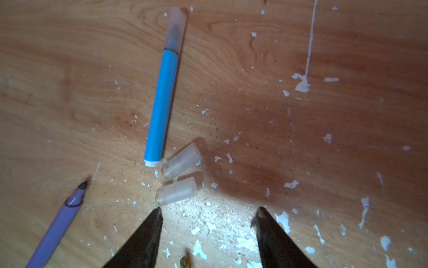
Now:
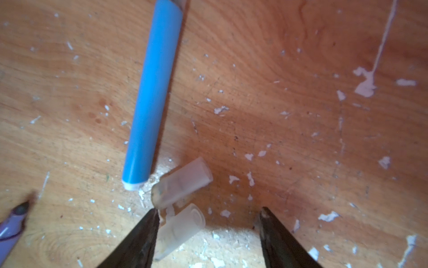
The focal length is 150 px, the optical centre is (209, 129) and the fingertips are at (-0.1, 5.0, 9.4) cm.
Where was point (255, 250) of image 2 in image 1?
[239, 215]
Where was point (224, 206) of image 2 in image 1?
[212, 179]
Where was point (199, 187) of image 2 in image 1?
[194, 166]
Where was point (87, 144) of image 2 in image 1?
[123, 141]
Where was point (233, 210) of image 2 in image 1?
[219, 182]
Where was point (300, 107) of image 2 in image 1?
[258, 104]
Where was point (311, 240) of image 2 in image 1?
[281, 205]
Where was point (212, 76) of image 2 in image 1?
[198, 90]
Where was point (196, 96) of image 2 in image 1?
[190, 104]
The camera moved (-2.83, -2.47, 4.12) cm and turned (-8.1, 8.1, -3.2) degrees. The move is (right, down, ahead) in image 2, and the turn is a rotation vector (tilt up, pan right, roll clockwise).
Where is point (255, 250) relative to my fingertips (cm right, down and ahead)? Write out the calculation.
In image 1: (239, 215)
Lens distortion: small
Corrected for the turn = (239, 215) rotated by (8.1, -8.1, 3.2) degrees = (212, 189)
Shift in y = 189 − 250 = -61 px
Pixels from centre = 189 − 129 = 60 px
Depth = (focal length × move down − pixels from centre × move ahead) ÷ shift = (150 × (-2.47) − 60 × 4.12) ÷ (-61) = (-370.5 − 247.2) ÷ (-61) = -617.7 ÷ (-61) = 10.1 cm
Right of the camera ≈ 3.1 cm
Down from the camera ≈ 7.6 cm
Offset = (right, down, depth) − fingertips = (3.1, 7.6, 10.1) − (-0.1, 5.0, 9.4) = (3.2, 2.6, 0.7) cm
Is that point where the fingertips would close? no
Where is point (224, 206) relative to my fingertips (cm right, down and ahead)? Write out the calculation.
In image 1: (212, 179)
Lens distortion: small
Corrected for the turn = (212, 179) rotated by (8.1, -8.1, 3.2) degrees = (189, 156)
Shift in y = 156 − 206 = -50 px
Pixels from centre = 156 − 129 = 27 px
Depth = (focal length × move down − pixels from centre × move ahead) ÷ shift = (150 × (-2.47) − 27 × 4.12) ÷ (-50) = (-370.5 − 111.24) ÷ (-50) = -481.74 ÷ (-50) = 9.6 cm
Right of the camera ≈ 1.0 cm
Down from the camera ≈ 4.6 cm
Offset = (right, down, depth) − fingertips = (1.0, 4.6, 9.6) − (-0.1, 5.0, 9.4) = (1.1, -0.4, 0.2) cm
Is that point where the fingertips would close? yes
